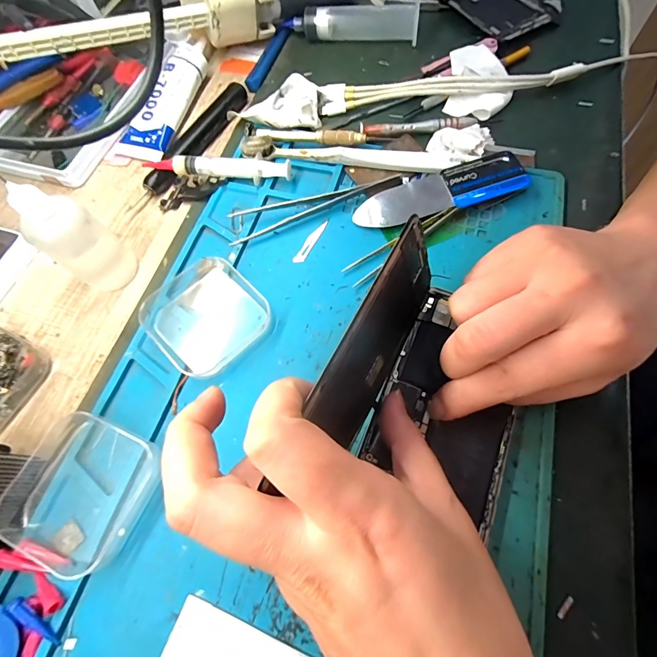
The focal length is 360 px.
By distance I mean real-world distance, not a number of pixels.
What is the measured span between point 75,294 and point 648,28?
3.553ft

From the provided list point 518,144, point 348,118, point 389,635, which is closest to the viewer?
point 389,635

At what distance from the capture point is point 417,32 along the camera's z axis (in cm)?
31.2

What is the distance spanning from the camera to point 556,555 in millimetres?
173

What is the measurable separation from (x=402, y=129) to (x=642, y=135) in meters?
0.782

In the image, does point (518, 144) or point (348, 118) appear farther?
point (348, 118)

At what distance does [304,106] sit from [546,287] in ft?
0.775

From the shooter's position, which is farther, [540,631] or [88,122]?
[88,122]

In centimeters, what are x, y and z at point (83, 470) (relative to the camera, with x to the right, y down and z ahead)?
(-13.0, 7.5, 20.5)

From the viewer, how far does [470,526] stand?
143mm

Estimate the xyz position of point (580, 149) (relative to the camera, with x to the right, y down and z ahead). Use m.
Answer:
(0.192, -0.137, 0.260)

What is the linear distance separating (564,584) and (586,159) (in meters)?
0.272

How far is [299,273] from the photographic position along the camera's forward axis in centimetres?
24.3

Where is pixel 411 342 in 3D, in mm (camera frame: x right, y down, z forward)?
(49, 8, 213)

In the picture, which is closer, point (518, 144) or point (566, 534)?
point (566, 534)

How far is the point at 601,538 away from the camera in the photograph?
176 mm

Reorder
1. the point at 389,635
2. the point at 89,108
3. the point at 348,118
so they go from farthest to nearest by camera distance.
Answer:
the point at 89,108 > the point at 348,118 > the point at 389,635

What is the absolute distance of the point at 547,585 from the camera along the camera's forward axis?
168 mm

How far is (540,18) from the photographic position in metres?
0.307

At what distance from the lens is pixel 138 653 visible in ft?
0.577

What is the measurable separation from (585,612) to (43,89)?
517 mm

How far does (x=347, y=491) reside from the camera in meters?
0.116

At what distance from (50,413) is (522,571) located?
0.269m
